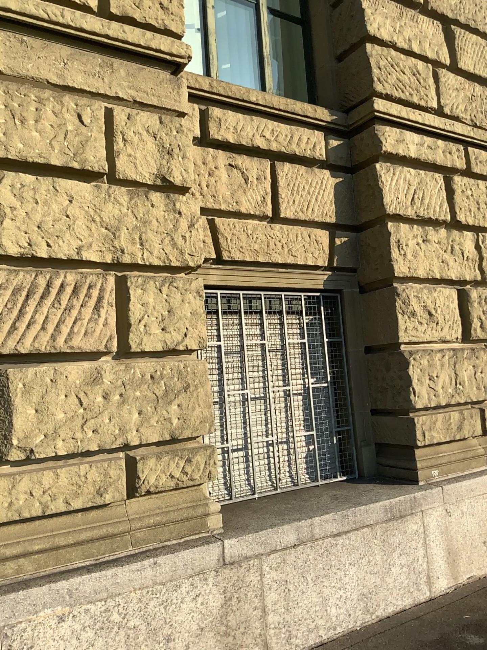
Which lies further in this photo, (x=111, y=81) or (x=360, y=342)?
(x=360, y=342)

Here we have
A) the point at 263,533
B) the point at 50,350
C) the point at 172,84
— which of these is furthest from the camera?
the point at 172,84

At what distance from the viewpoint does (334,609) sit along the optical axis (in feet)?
10.8

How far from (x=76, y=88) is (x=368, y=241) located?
8.18 feet

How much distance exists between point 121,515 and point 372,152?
3.34 meters

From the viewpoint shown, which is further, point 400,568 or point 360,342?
point 360,342

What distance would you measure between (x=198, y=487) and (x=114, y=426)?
0.63 m

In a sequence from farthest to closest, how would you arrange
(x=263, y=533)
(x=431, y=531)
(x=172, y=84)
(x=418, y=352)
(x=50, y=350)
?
(x=418, y=352), (x=431, y=531), (x=172, y=84), (x=263, y=533), (x=50, y=350)

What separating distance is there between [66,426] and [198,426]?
2.45 feet

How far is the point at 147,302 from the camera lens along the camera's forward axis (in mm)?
3066

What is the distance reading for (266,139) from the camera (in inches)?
163

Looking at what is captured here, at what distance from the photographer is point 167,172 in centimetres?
331

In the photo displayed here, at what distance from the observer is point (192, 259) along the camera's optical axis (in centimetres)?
332

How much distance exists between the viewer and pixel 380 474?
14.0 feet

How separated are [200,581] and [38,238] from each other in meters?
2.00

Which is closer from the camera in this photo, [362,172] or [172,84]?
[172,84]

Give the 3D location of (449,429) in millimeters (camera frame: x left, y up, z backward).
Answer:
(-1638, -880, -4273)

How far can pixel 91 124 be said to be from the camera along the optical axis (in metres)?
3.08

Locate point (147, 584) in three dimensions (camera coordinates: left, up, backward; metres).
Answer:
(0.48, -1.34, -2.72)

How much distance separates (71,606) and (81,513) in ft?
1.40

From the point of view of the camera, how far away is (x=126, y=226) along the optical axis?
3084 mm

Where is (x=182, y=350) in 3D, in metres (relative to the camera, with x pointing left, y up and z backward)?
(0.35, -0.19, -3.15)

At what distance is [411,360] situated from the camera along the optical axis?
4.18 meters
